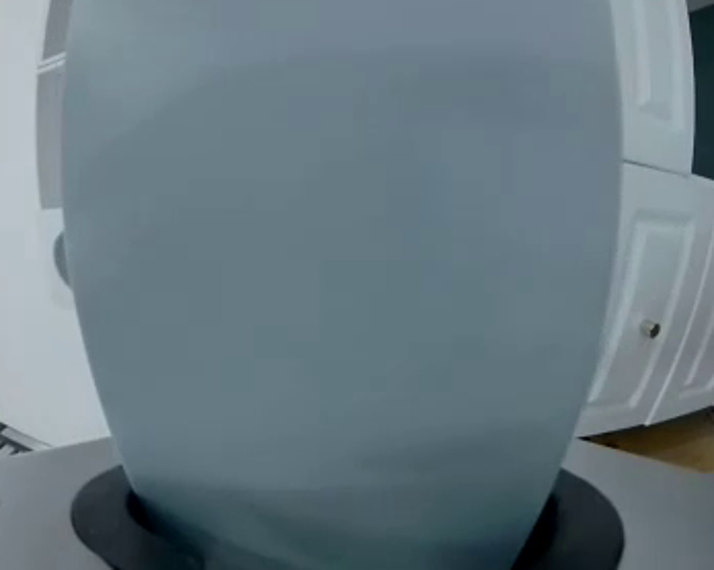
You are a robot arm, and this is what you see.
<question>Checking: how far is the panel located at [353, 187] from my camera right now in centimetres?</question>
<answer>Approximately 3.7cm.</answer>
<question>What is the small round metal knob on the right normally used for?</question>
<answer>Pulling a cupboard door</answer>
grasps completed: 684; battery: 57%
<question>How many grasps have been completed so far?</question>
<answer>684 grasps</answer>
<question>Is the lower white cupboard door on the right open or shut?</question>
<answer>Shut</answer>
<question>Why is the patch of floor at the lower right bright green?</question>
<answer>The patch of floor there isn't bright green; it's brown.</answer>
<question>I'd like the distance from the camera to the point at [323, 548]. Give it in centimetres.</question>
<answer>Approximately 6.1cm.</answer>
